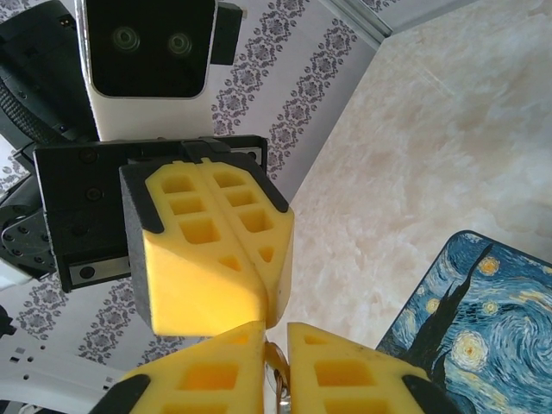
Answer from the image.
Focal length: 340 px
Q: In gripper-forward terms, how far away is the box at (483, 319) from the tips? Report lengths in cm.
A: 8.8
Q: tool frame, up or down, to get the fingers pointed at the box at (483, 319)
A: down
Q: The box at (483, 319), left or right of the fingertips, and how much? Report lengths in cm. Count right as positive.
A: 12.7
